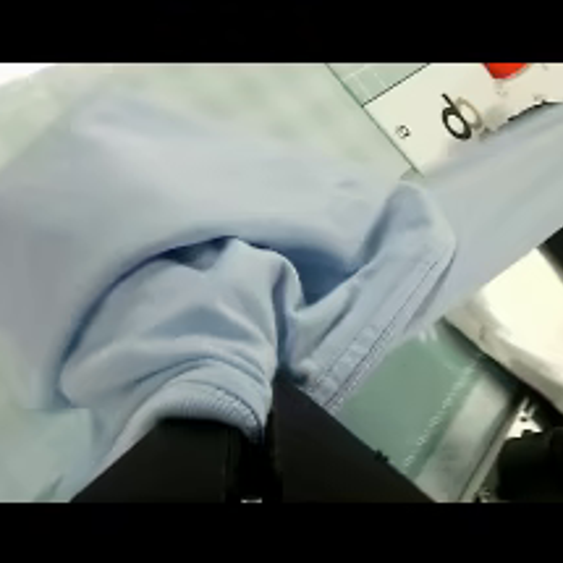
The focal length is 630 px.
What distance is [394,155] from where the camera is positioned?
89.4 centimetres

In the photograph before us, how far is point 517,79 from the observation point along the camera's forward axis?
1149 millimetres

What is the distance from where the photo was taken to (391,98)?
3.094ft

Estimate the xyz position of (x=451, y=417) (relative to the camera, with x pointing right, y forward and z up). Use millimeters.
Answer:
(200, 745, -161)

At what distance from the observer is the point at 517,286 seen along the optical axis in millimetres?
839

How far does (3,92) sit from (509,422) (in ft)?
2.257

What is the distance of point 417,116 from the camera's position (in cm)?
95.5

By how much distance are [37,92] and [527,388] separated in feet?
2.253

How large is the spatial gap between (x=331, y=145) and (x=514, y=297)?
311mm

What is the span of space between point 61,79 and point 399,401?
517mm

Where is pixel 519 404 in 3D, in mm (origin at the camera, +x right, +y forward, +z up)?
(301, 802, -156)

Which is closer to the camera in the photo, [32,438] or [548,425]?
[32,438]

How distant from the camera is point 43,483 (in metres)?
0.511

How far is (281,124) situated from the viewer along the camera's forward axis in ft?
2.658

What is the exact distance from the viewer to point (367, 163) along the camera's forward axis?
859 millimetres

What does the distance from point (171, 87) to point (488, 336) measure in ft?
1.638

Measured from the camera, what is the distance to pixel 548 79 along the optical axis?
3.944 ft

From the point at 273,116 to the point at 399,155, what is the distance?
0.658 ft

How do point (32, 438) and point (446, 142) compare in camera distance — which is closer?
point (32, 438)

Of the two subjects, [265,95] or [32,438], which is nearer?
[32,438]

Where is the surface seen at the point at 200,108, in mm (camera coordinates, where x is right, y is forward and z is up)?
(-97, 757, 208)
